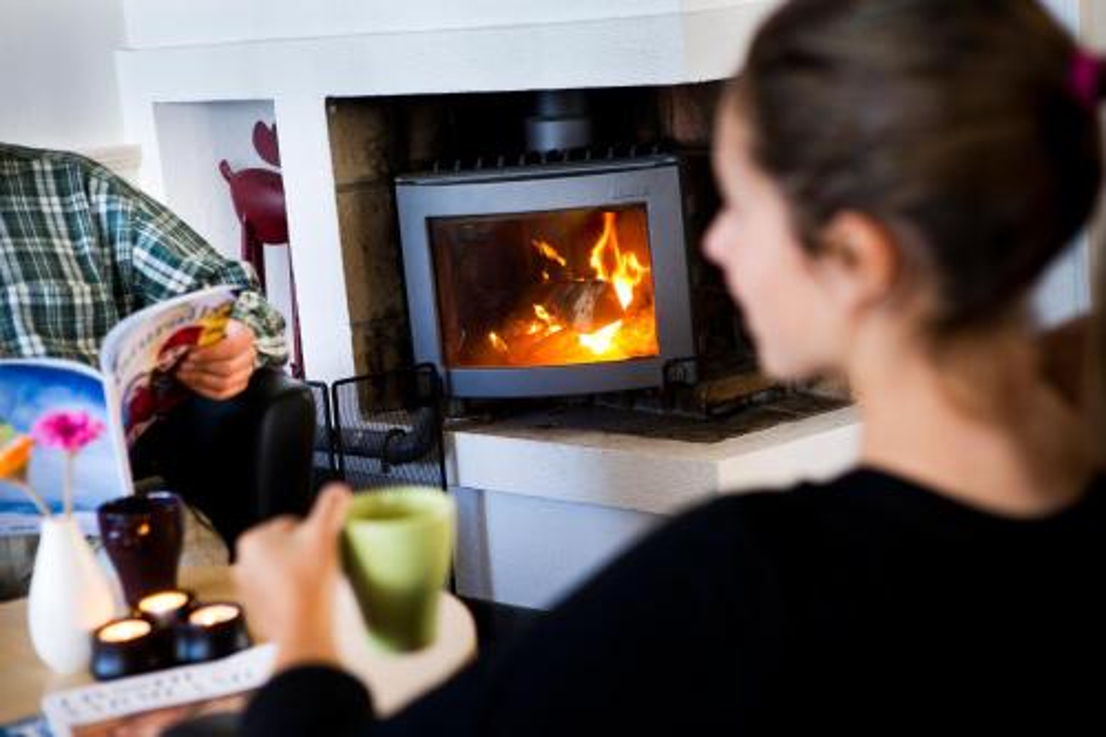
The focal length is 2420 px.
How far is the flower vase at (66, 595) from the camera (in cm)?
240.2
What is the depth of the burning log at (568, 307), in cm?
392.2
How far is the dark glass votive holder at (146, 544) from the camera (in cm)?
243.8
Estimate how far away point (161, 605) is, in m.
2.420
